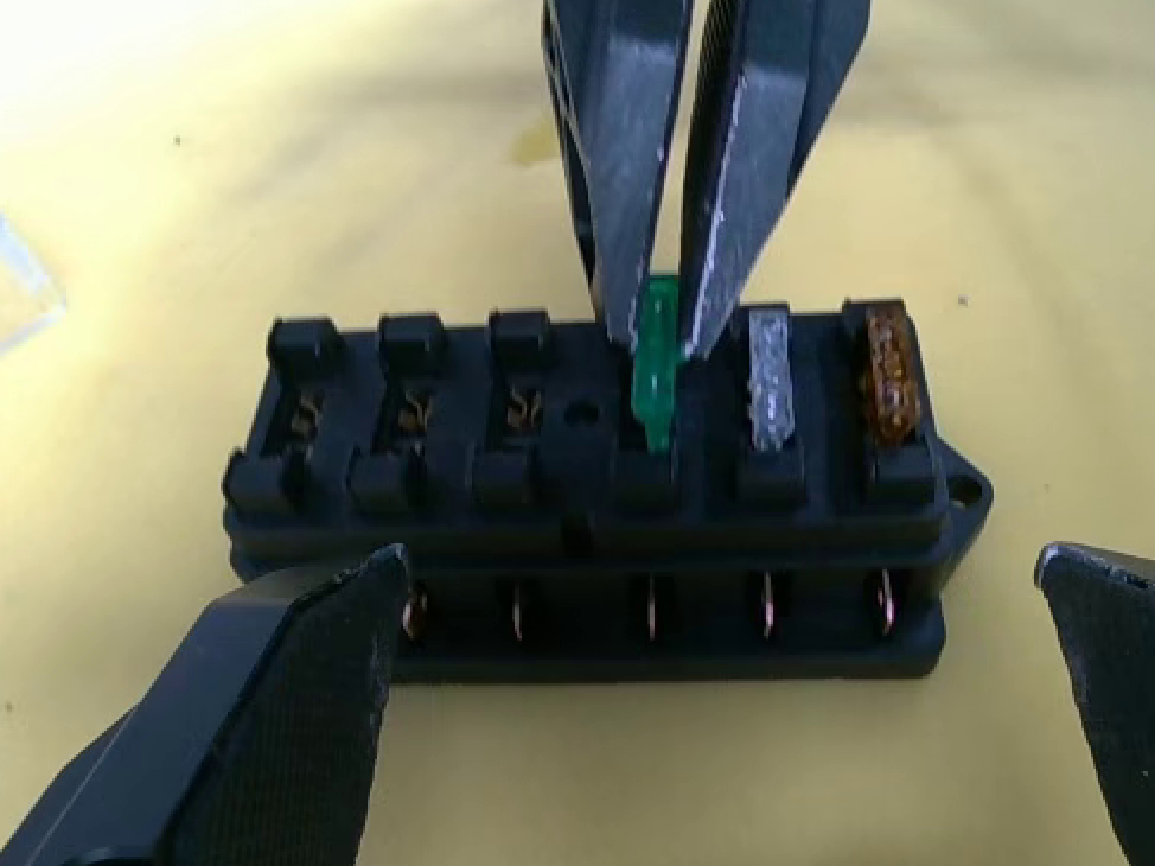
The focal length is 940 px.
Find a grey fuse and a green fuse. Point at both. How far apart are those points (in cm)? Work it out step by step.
Grey fuse: pixel (771, 376), depth: about 11.3 cm
Green fuse: pixel (655, 371), depth: about 10.6 cm
Offset in the image plane: about 1.4 cm
Depth offset = 11.3 - 10.6 = 0.7 cm
Straight-line distance = sqrt(offset in the image plane^2 + depth offset^2) = sqrt(1.4^2 + 0.7^2) = 1.6 cm
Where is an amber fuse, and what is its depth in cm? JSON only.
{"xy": [888, 376], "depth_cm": 11.3}
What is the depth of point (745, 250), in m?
0.103
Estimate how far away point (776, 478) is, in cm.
10.8
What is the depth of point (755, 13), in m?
0.099
